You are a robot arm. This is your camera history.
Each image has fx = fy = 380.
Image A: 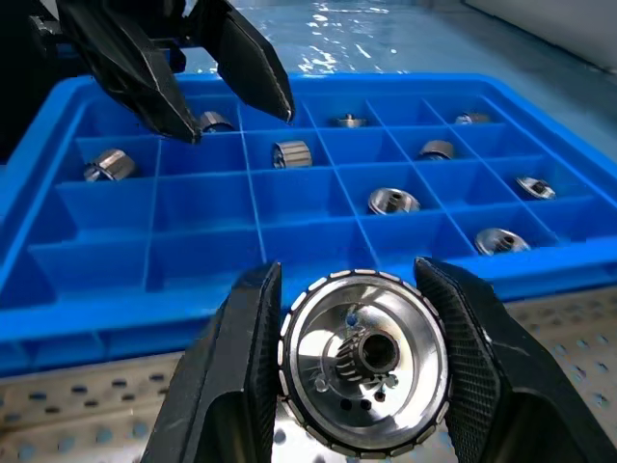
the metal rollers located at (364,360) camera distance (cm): 8
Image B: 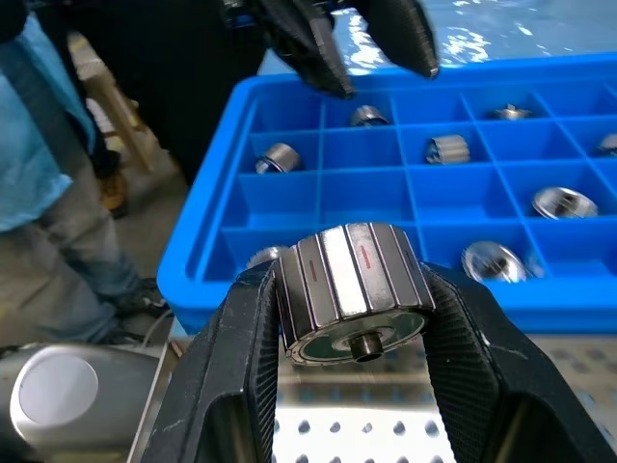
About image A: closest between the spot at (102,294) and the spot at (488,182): spot at (102,294)
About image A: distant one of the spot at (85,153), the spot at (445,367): spot at (85,153)
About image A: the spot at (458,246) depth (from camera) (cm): 21
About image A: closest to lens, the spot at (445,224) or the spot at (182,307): spot at (182,307)
